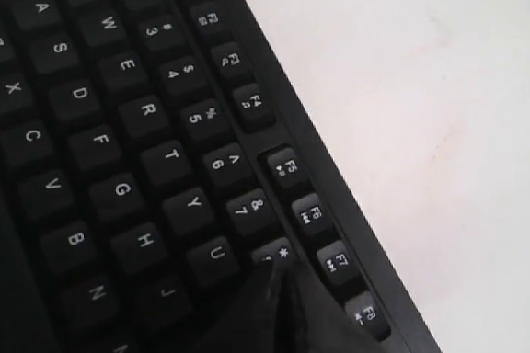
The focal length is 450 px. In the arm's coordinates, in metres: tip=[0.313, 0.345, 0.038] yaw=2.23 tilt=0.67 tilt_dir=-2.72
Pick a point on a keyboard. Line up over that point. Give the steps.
Keyboard: pixel (156, 171)
Where the gripper would land: (264, 318)
Gap right in the image ≈ -0.036 m
Gap up in the image ≈ 0.046 m
Image right, in the arm's axes = (cos(yaw), sin(yaw)) = (cos(2.23), sin(2.23)) = (-0.612, 0.790)
Image up, in the arm's axes = (-sin(yaw), cos(yaw)) = (-0.790, -0.612)
Move = gap right · image right + gap up · image up = -0.036 · (-0.612, 0.790) + 0.046 · (-0.790, -0.612) = (-0.014, -0.057) m
Goal = tip + move = (0.313, 0.345) + (-0.014, -0.057) = (0.299, 0.288) m
Distance to move = √((-0.014)² + (-0.057)²) = 0.059 m
Lined up already (within 0.02 m)? 0.059 ≥ 0.02, so no
